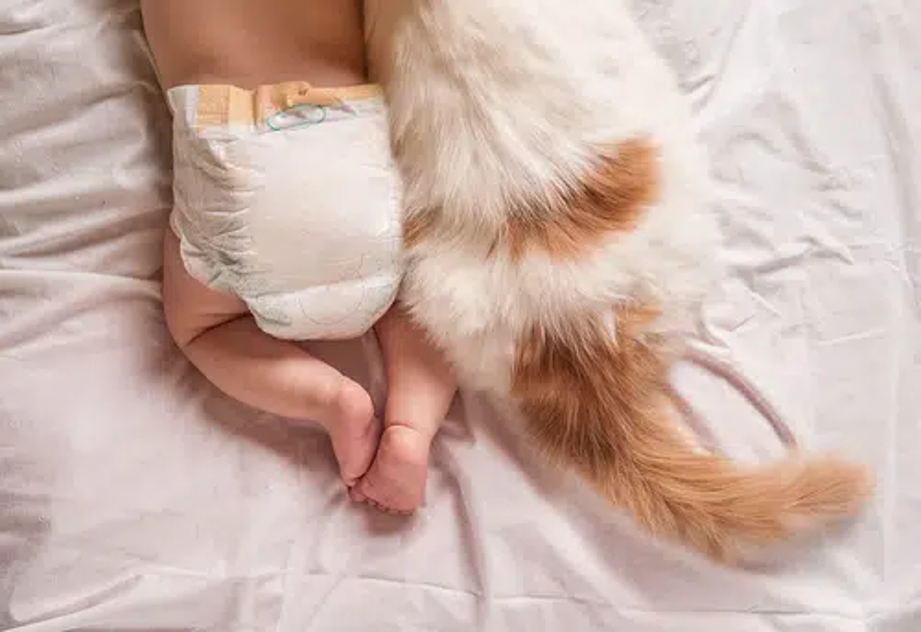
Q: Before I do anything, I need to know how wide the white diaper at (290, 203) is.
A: About 17.8 cm, judging by the image.
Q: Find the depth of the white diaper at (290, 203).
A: Somewhere near 102.4 cm.
